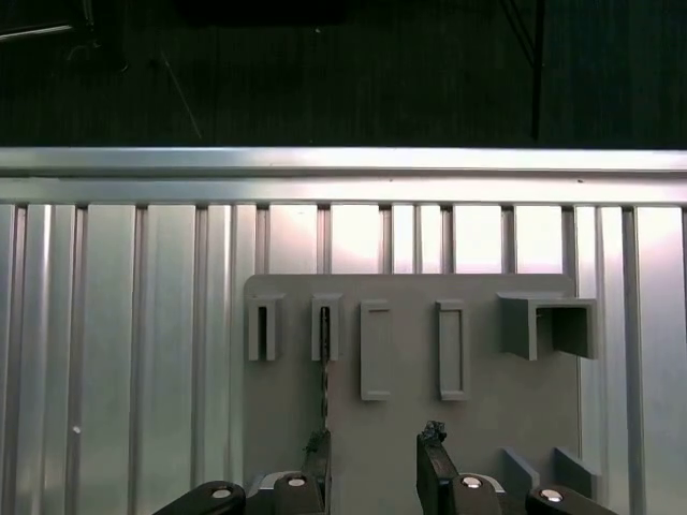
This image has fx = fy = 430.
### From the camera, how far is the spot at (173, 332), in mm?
Roughly 271 millimeters

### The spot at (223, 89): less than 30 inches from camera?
No

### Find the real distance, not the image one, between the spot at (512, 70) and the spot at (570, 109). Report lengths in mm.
Roughly 181 millimeters

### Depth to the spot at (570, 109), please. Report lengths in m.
Roughly 1.088 meters

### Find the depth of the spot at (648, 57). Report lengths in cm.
Roughly 110.5 centimeters

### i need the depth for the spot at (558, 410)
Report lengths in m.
Roughly 0.263 meters

